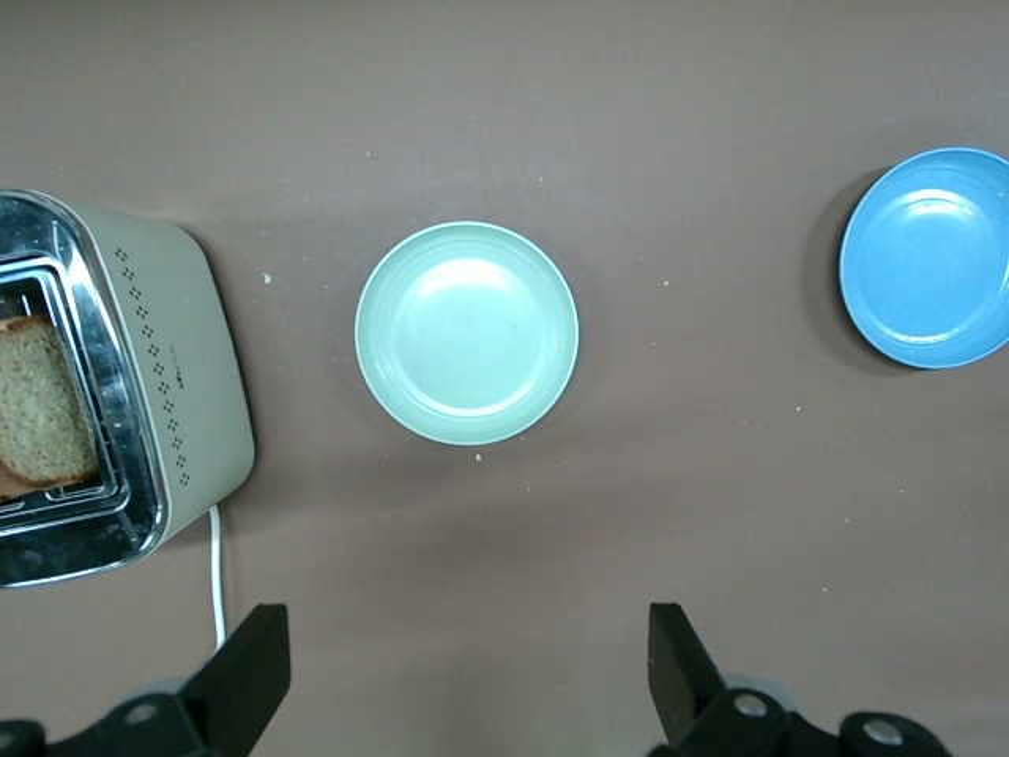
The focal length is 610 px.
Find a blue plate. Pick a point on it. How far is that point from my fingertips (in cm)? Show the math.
Where the fingertips would meet: at (471, 616), depth: about 16.4 cm
Blue plate: at (927, 256), depth: about 56.6 cm
Forward = object depth - fingertip depth = 56.6 - 16.4 = 40.2 cm
Right of the fingertips: about 40.1 cm
Down from the fingertips: about -18.3 cm
Distance = sqrt(forward^2 + right^2 + down^2) = sqrt(40.2^2 + 40.1^2 + (-18.3)^2) = 59.7 cm
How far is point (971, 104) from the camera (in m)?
0.556
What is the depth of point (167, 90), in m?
0.528
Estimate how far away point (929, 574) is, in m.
0.622
